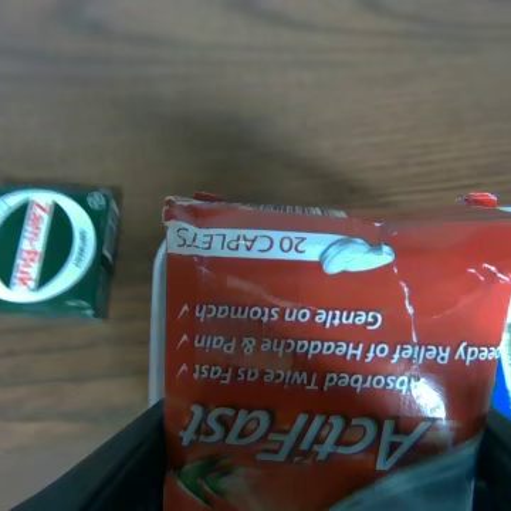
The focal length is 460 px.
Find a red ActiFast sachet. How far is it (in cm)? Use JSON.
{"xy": [342, 341], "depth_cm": 7.2}
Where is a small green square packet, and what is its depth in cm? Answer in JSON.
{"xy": [34, 247], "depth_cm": 21.4}
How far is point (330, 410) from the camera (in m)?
0.073
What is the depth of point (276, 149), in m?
0.285
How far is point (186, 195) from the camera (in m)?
0.265
